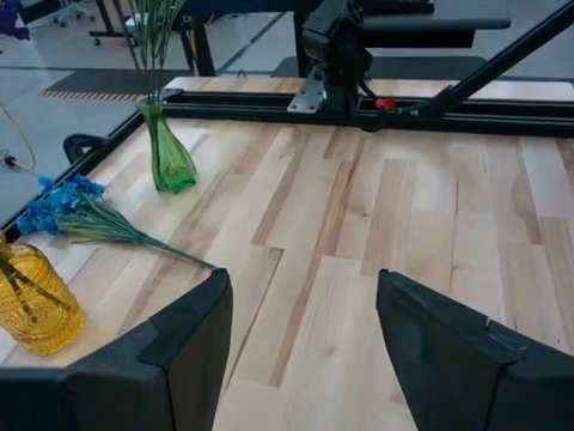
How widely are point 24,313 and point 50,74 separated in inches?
157.50

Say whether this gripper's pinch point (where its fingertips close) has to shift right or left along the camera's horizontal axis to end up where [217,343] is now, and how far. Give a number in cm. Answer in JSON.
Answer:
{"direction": "left", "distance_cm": 2.1}

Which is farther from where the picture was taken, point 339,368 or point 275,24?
point 275,24

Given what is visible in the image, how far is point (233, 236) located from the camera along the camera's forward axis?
466mm

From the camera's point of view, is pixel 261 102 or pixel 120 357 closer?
pixel 120 357

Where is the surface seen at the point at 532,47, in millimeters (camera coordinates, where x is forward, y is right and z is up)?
(489, 304, 208)

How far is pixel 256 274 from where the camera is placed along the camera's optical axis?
419 millimetres

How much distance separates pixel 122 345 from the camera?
0.063 m

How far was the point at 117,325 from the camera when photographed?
38.5cm

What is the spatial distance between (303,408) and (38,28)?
6.054 m

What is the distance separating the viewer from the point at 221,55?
127.81 inches

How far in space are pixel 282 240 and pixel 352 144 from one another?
8.59 inches

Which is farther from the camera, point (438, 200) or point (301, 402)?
point (438, 200)

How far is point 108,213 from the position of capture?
0.490 metres

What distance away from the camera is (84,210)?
1.625 ft

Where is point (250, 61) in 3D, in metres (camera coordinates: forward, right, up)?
(3.152, -0.300, 1.253)

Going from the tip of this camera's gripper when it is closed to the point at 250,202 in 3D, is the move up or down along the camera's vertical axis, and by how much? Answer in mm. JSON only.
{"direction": "up", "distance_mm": 37}

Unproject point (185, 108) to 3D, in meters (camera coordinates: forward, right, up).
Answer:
(0.707, -0.186, 0.197)

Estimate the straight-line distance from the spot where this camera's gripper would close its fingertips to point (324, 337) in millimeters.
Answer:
264

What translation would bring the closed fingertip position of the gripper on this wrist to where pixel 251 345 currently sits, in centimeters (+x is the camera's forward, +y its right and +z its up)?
(24.6, -3.8, -10.0)

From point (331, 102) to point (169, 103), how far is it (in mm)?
321

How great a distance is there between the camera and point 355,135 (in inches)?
23.85

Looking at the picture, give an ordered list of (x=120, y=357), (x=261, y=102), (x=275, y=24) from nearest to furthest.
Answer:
(x=120, y=357), (x=261, y=102), (x=275, y=24)

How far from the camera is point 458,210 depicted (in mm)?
462

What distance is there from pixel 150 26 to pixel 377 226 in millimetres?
333

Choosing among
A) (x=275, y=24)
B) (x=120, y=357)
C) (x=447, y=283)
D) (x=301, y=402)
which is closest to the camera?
(x=120, y=357)

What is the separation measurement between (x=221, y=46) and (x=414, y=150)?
10.697 ft
